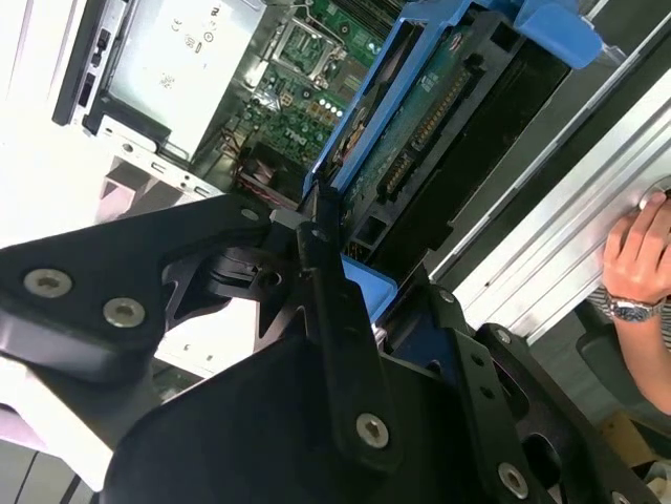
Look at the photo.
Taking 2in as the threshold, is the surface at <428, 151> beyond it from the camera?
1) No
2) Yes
2)
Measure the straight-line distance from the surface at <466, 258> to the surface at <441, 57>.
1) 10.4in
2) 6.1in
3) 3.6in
1)
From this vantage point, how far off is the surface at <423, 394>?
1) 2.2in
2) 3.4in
2)
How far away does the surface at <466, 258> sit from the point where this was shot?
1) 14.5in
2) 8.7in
1)
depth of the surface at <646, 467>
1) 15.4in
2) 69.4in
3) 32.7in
2)
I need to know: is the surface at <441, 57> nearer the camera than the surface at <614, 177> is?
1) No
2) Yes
2)
